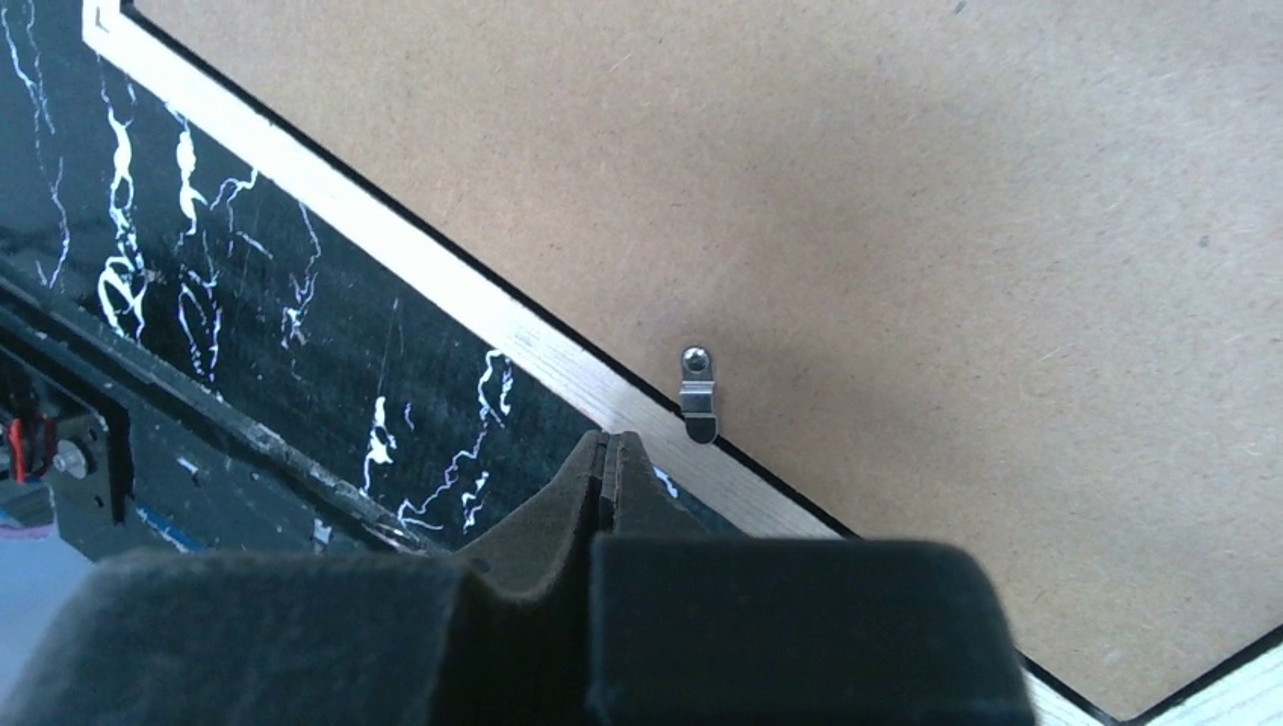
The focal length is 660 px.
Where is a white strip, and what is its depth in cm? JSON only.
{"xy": [549, 356], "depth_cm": 16.2}
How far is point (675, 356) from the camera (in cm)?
15.0
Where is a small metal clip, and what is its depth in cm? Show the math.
Location: (696, 359)
Opposite edges: (695, 346), (700, 442)
Size in the image = √((700 - 695)² + (442 - 346)²) = 96 px
True size ≈ 2.2 cm
Depth = focal length × true size / size in the image = 660 × 2.2 / 96 = 15.1 cm
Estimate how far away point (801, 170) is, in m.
0.130
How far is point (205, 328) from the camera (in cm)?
24.5
